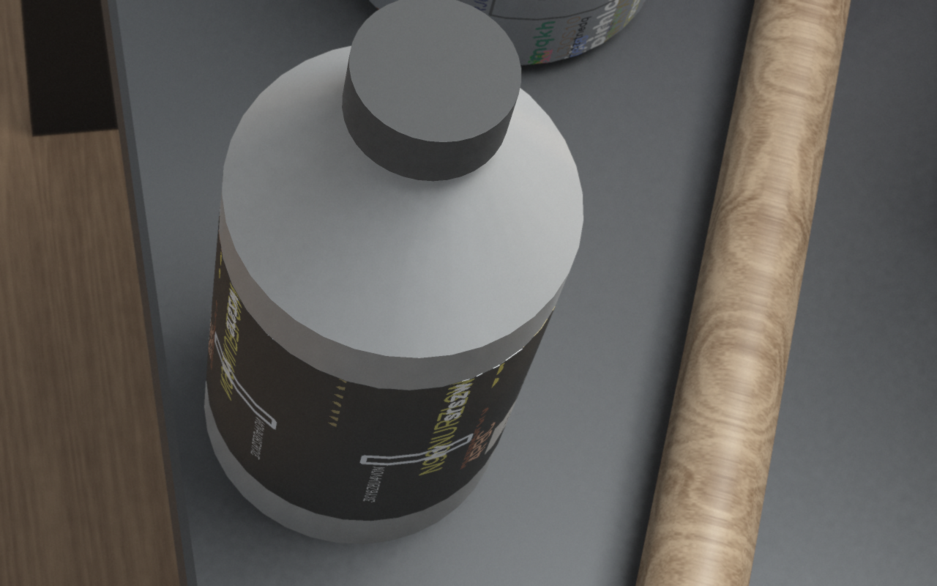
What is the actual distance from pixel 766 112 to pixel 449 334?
160 mm

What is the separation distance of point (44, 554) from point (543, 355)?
0.796 m

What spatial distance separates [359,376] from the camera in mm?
374

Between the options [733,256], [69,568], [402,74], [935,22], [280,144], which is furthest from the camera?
[69,568]

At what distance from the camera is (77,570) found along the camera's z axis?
121.1 cm

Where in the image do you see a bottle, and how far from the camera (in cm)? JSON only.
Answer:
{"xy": [384, 273], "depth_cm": 35.8}

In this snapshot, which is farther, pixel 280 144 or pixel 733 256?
pixel 733 256

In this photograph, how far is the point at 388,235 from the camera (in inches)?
13.96

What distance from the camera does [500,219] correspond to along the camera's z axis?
1.183 feet

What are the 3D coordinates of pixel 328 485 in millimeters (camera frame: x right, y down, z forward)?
(-30, 41, 422)

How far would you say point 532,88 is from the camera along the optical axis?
0.516 m

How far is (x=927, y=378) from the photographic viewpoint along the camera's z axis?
19.44 inches

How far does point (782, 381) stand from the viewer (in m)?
0.465

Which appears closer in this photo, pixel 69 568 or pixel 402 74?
pixel 402 74

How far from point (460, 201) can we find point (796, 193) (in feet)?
0.504

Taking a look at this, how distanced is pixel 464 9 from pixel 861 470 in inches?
7.32

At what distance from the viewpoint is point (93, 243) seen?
131.5cm

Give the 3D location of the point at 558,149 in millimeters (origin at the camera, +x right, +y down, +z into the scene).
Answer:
(17, -28, 384)
